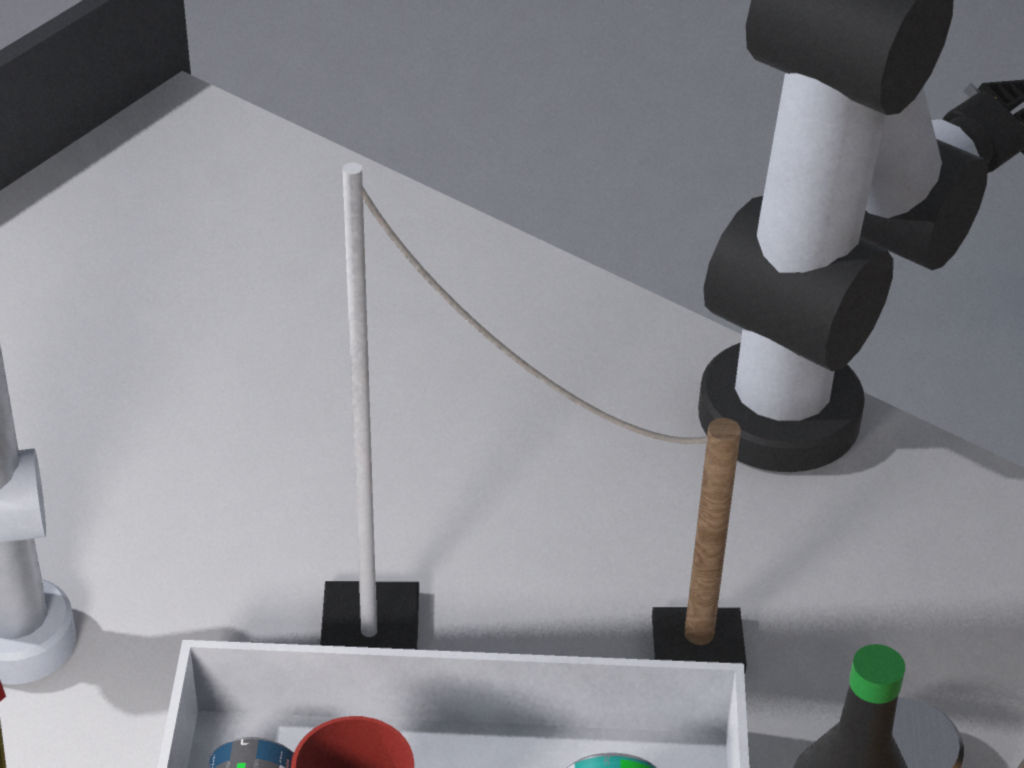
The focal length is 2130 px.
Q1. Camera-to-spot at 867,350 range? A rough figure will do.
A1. 3.2 meters.

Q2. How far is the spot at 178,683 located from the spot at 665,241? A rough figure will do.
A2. 1.9 meters.

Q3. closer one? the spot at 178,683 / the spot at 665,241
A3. The spot at 178,683.

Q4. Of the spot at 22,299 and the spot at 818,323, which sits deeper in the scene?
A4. The spot at 22,299.

